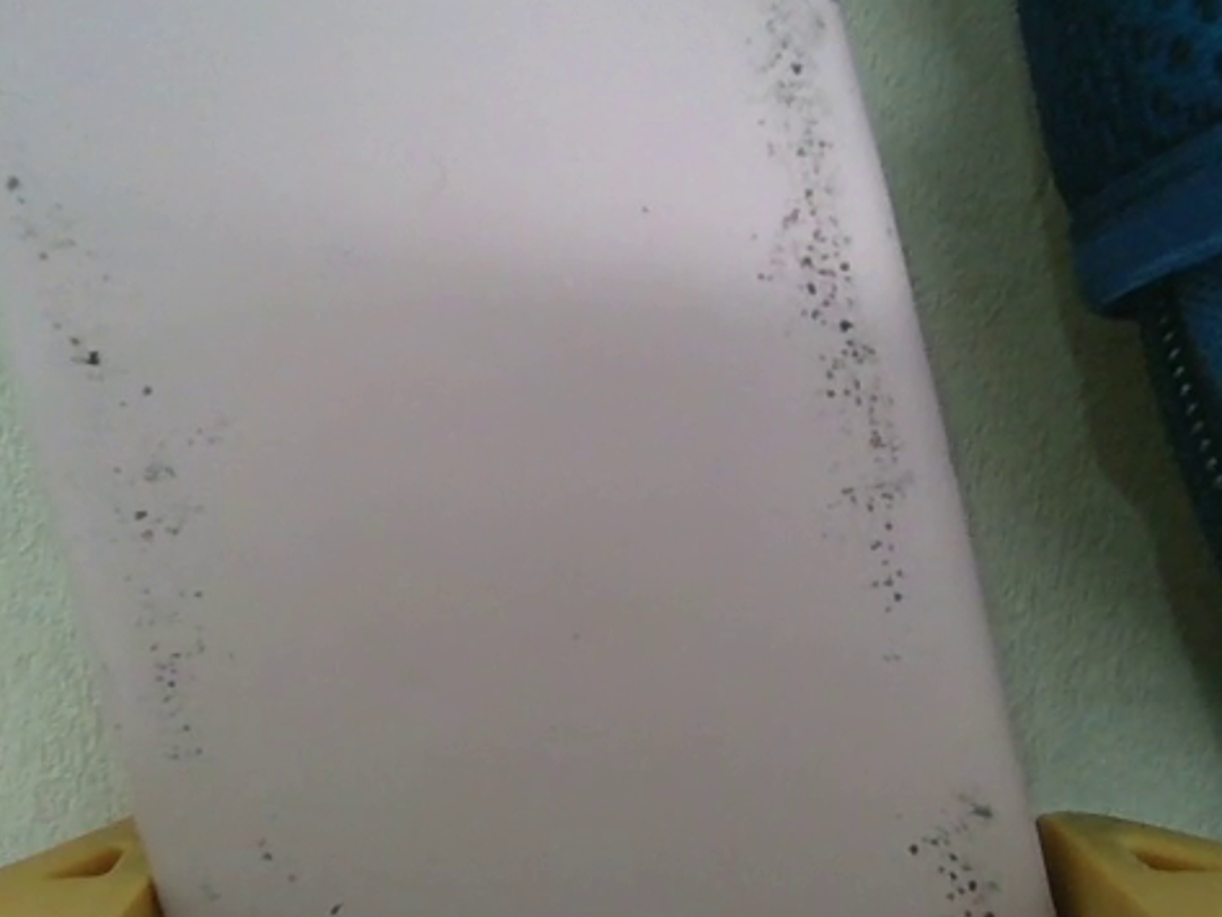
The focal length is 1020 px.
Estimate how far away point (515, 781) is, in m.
0.074
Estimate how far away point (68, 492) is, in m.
0.072
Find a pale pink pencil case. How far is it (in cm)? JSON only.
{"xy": [505, 525], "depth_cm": 7.3}
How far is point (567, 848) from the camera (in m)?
0.074
